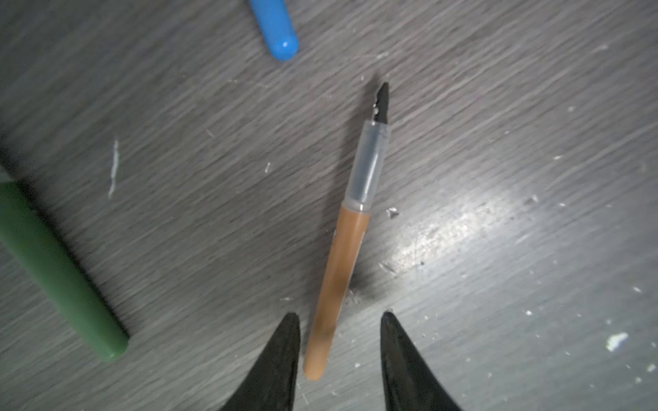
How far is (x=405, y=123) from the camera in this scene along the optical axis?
3.47 inches

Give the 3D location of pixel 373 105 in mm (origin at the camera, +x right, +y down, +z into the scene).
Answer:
(14, -32, 86)

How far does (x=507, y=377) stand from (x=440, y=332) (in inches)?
1.82

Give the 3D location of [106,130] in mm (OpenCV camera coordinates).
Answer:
(-87, -24, 87)

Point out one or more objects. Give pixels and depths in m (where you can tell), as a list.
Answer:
- counter (498, 214): 0.097 m
- blue pen (278, 32): 0.074 m
- orange-brown pen (342, 249)

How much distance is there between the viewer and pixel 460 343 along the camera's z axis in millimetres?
112

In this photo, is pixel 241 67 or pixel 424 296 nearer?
pixel 241 67

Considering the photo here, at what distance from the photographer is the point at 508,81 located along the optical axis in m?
0.085

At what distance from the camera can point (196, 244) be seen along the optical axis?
0.098 m

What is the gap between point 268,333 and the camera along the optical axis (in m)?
0.109

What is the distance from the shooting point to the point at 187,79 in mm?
83

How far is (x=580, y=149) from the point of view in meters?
0.091

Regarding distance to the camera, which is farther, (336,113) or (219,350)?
(219,350)

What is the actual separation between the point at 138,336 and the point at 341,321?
9.6 cm

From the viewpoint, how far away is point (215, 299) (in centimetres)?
10.4

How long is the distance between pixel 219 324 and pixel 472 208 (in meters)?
0.124

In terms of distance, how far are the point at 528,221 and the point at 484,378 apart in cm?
8.0
